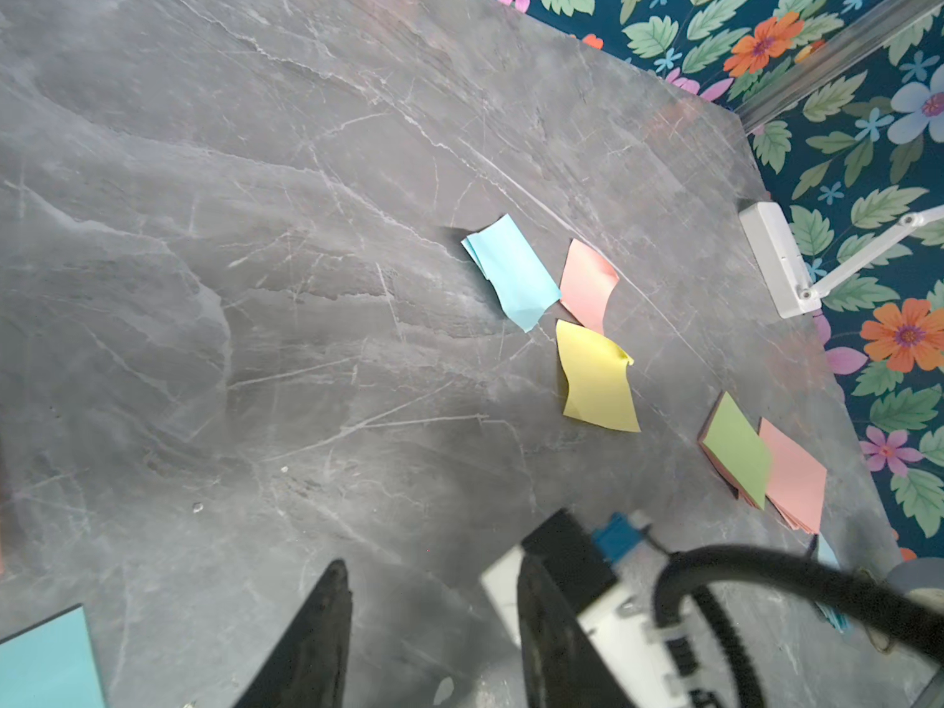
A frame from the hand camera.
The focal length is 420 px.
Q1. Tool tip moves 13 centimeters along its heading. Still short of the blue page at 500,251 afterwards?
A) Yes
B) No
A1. A

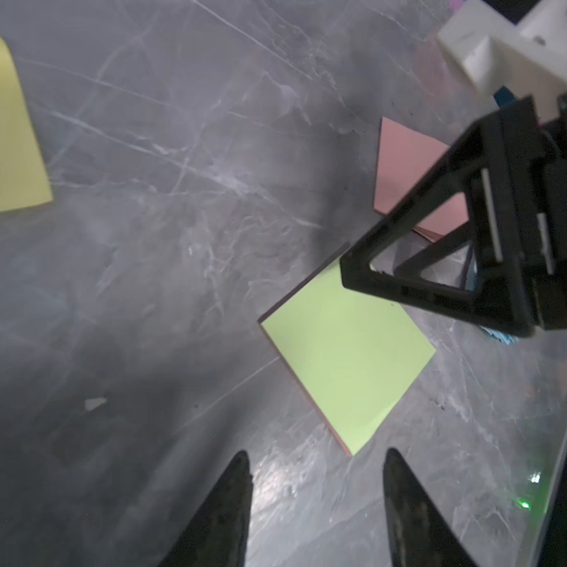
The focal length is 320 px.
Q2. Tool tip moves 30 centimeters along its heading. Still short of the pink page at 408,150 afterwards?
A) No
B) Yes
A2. A

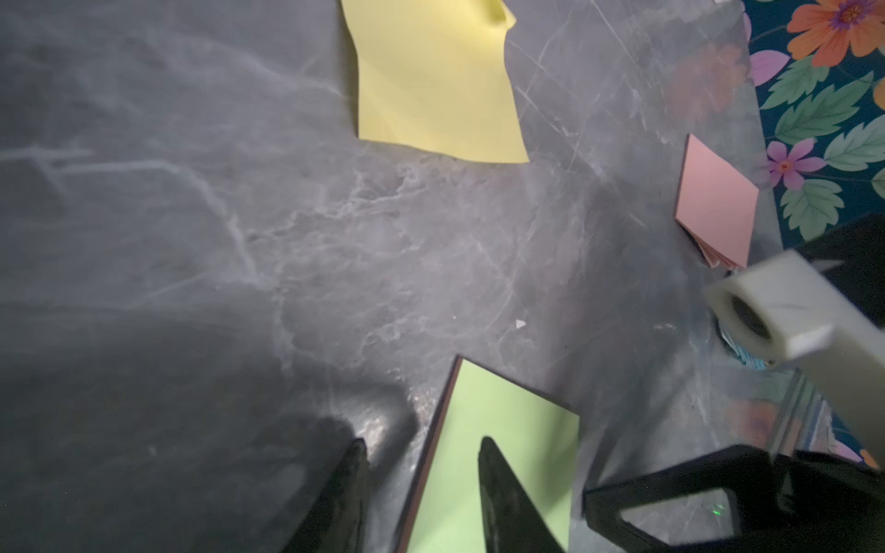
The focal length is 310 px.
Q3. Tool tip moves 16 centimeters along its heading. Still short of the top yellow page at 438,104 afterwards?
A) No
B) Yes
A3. A

